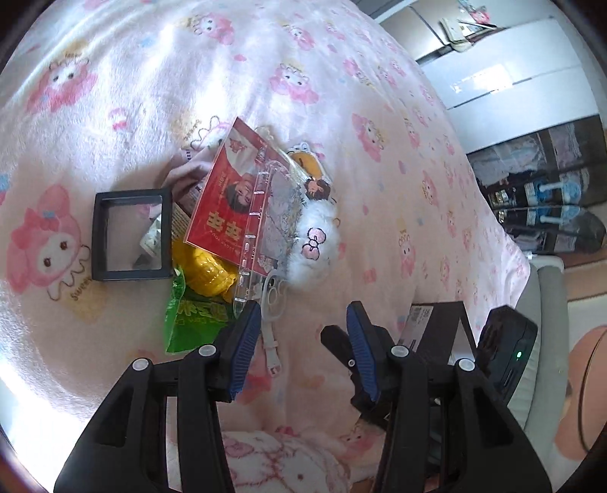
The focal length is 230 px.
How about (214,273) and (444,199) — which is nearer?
(214,273)

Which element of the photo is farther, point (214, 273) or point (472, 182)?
point (472, 182)

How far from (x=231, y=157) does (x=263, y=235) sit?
0.08 metres

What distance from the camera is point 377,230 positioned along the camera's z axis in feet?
1.11

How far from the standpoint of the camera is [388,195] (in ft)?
1.22

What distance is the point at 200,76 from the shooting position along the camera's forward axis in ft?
0.62

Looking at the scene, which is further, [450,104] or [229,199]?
[450,104]

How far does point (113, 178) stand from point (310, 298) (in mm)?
236

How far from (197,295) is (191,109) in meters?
0.18

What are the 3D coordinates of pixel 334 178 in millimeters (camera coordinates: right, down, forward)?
(44, -92, 299)

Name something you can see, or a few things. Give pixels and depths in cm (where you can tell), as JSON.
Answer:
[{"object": "white plush toy", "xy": [311, 247], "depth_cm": 23.5}, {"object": "green snack bag", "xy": [190, 322], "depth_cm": 16.6}, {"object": "clear phone case", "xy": [262, 228]}, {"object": "yellow toy", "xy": [205, 275], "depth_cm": 17.2}, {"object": "pink cartoon-print blanket", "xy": [342, 95], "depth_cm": 33.7}, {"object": "red packet", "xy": [224, 212], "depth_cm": 18.0}]

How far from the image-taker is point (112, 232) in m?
0.14

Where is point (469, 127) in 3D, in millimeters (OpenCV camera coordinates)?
(1283, -922, 1260)

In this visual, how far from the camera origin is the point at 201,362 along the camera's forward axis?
68mm

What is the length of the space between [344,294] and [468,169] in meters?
0.90

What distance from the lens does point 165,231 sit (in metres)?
0.15

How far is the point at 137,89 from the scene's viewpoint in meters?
0.14

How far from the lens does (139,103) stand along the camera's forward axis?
149mm
